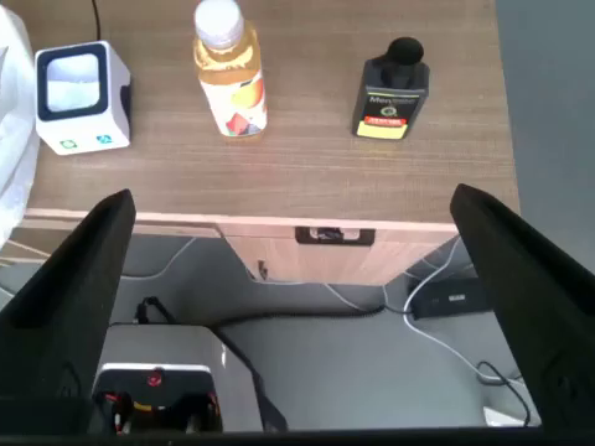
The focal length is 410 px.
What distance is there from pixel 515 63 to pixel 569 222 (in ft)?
1.870

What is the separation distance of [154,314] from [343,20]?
90.5cm

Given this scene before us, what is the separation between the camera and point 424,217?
1.592 feet

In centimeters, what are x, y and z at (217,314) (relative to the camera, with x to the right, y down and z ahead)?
(-23.2, 26.3, 114.7)

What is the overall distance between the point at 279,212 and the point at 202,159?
0.122 m

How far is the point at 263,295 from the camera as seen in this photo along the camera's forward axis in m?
1.170

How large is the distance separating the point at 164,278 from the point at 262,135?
0.788 metres

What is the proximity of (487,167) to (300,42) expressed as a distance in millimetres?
295

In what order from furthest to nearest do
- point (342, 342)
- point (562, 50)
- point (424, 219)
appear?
point (562, 50) > point (342, 342) > point (424, 219)

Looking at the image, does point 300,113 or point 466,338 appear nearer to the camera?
point 300,113

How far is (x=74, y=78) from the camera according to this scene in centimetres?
46.1

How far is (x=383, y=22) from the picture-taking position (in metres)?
0.572

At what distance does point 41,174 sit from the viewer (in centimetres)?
48.9

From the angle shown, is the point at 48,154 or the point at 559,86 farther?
the point at 559,86

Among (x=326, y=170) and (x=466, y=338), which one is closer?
(x=326, y=170)

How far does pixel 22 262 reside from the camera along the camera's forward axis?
115.4 centimetres

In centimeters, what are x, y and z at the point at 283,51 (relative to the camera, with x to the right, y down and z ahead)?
(-2.1, -23.7, 55.4)

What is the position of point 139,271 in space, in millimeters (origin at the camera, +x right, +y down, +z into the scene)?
(-467, 144, 1149)

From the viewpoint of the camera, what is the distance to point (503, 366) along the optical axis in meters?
1.161

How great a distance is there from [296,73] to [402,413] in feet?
3.119

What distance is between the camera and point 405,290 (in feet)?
3.956

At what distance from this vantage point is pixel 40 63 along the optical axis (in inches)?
18.01

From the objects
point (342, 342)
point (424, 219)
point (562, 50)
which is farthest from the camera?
point (562, 50)
